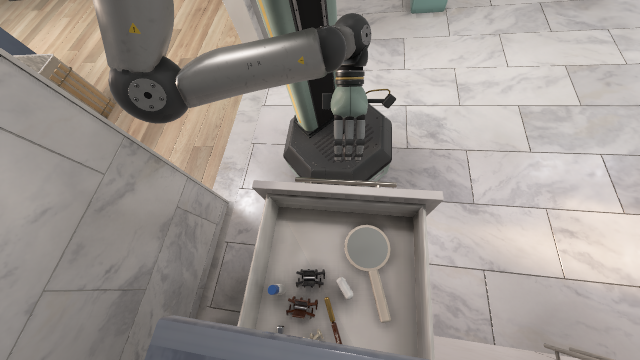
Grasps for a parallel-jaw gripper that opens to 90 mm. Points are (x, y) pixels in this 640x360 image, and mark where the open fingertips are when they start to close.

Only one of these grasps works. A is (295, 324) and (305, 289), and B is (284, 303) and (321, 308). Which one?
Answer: A

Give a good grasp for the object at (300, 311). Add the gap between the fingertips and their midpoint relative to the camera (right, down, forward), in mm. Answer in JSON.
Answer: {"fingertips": [[300, 322], [304, 292]], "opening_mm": 55, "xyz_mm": [-36, 262, 486]}

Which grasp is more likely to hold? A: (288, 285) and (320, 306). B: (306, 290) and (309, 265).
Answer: B

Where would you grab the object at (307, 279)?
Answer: [[310, 265], [311, 291]]

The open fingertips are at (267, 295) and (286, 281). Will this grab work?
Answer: Yes

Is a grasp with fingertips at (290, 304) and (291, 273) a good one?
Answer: No

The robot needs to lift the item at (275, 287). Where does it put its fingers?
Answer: [[277, 299], [278, 279]]

